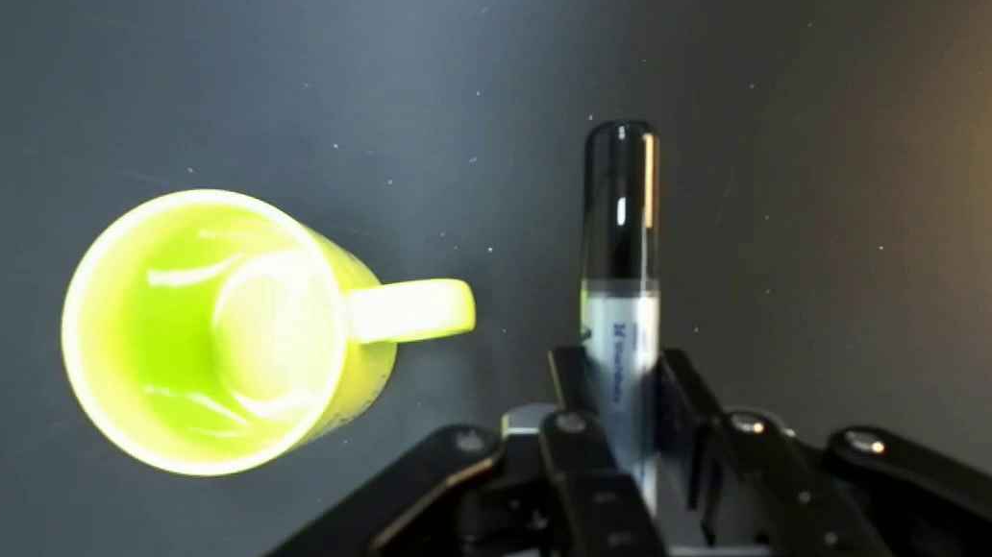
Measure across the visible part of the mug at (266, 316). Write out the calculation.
Real span ≈ 8.1 cm
Opposite edges: (203, 476), (303, 225)
Span in pixels = √((303 − 203)² + (476 − 225)²) = 270 px
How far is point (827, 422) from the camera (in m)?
0.301
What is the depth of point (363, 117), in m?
0.311
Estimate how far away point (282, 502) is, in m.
0.306
